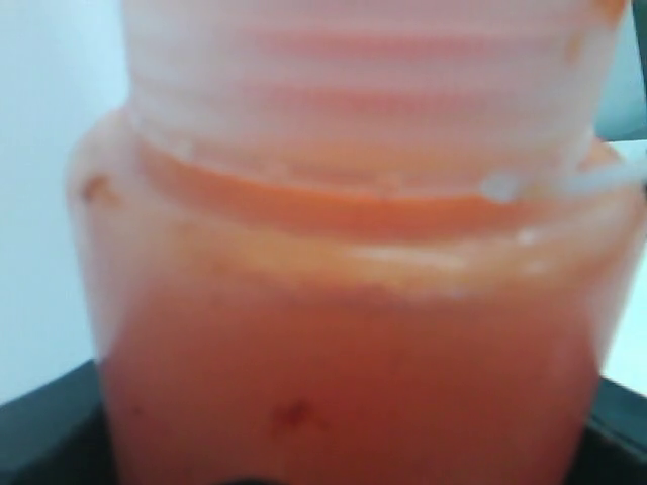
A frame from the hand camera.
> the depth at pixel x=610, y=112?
756 millimeters
